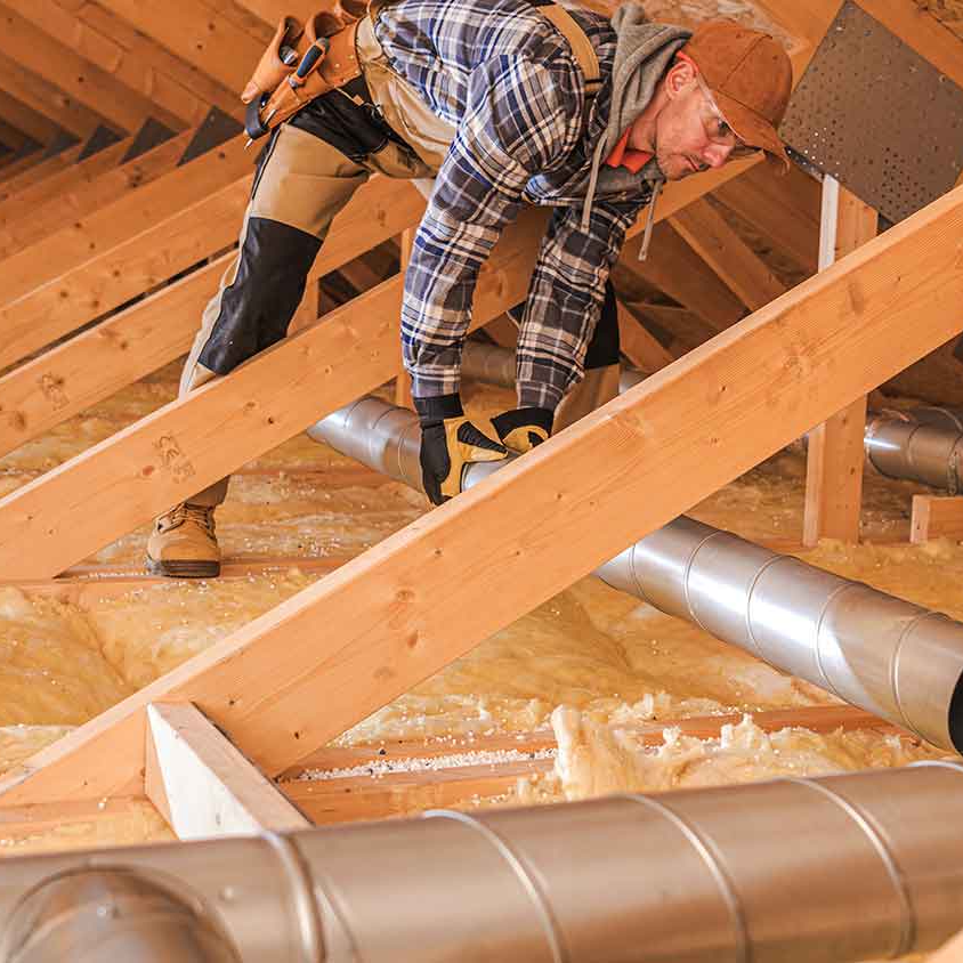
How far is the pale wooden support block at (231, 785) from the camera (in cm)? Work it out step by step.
Edges: (155, 702), (283, 830)
Actual span ~ 18.6 cm
Apparent span = sqrt((283 - 155)**2 + (830 - 702)**2) = 181 px
Focal length ~ 1450 px
Depth = focal length * actual span / apparent span = 1450 * 18.6 / 181 = 149.0 cm
